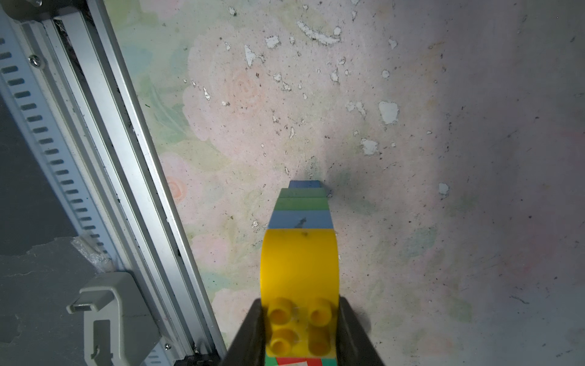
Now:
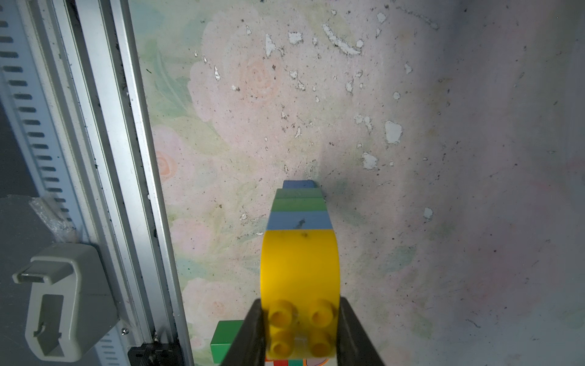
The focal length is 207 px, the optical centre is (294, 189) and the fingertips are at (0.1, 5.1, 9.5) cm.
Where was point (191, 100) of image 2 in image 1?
[188, 123]
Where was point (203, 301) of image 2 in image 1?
[232, 310]
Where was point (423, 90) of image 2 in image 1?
[414, 62]
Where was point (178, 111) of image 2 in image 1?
[179, 136]
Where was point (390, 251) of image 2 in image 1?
[409, 235]
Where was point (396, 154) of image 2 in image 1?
[396, 134]
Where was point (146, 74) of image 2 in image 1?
[145, 109]
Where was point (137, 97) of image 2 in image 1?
[142, 131]
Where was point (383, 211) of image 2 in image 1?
[393, 194]
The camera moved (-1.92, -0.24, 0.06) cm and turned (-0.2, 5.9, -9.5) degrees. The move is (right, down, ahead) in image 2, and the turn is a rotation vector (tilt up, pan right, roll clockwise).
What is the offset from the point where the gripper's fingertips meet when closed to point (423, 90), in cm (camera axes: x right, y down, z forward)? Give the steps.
In image 1: (414, 62)
Lens distortion: small, but non-square pixels can throw off triangulation
Depth ~ 20.5 cm
Right of the camera ~ 12.8 cm
Down from the camera ~ -9.1 cm
Offset = (right, down, depth) - fingertips = (12.8, -9.1, 20.5) - (0.1, 5.1, 9.5) = (12.7, -14.2, 11.0) cm
If I closed now, would that point be between the fingertips? no
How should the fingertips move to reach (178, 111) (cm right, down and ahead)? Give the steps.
In image 1: (179, 136)
Lens distortion: small, but non-square pixels can throw off triangulation
Depth ~ 20.4 cm
Right of the camera ~ -11.5 cm
Down from the camera ~ -7.1 cm
Offset = (right, down, depth) - fingertips = (-11.5, -7.1, 20.4) - (0.1, 5.1, 9.5) = (-11.6, -12.2, 10.9) cm
If I closed now, would that point be between the fingertips? no
